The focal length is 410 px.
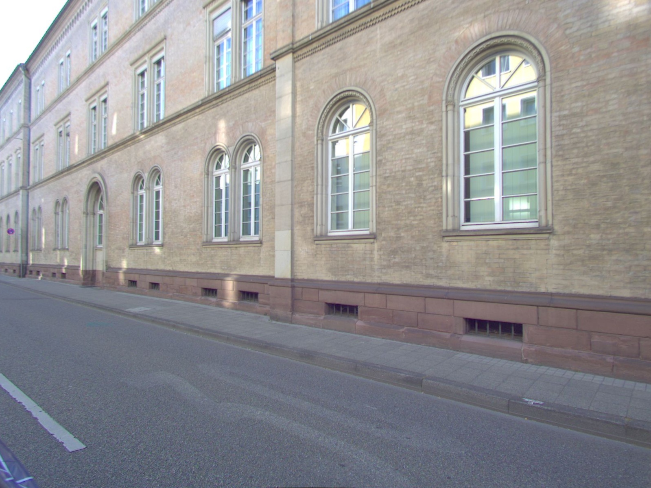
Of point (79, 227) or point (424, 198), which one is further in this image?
point (79, 227)

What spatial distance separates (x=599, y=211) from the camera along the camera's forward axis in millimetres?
5142

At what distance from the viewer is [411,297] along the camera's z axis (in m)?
6.79

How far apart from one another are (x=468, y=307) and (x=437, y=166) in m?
2.22

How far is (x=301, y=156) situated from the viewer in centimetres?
875

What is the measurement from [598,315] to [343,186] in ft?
17.3

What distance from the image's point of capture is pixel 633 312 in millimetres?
4823

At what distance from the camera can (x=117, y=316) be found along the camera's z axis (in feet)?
35.6

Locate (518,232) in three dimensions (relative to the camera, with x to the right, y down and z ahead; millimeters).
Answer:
(2699, -162, 5777)

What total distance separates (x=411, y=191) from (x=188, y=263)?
26.5ft

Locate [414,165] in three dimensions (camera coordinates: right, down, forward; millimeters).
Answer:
(1505, -1293, 6931)

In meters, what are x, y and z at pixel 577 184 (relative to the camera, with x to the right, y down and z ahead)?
(3.27, -0.75, 5.37)

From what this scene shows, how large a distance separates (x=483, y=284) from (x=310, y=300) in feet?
11.6

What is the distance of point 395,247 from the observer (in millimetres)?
7144

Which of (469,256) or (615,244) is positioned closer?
(615,244)

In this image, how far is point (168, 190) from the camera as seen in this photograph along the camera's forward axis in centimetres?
1352

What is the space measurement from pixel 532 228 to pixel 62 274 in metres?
23.3

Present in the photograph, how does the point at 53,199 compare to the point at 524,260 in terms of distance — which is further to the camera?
the point at 53,199

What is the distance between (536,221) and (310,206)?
429cm

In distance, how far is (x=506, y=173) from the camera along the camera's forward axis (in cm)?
624

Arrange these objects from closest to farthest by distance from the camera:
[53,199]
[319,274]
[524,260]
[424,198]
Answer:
[524,260]
[424,198]
[319,274]
[53,199]

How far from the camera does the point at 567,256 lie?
212 inches

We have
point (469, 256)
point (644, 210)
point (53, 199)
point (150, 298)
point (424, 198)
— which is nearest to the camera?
point (644, 210)
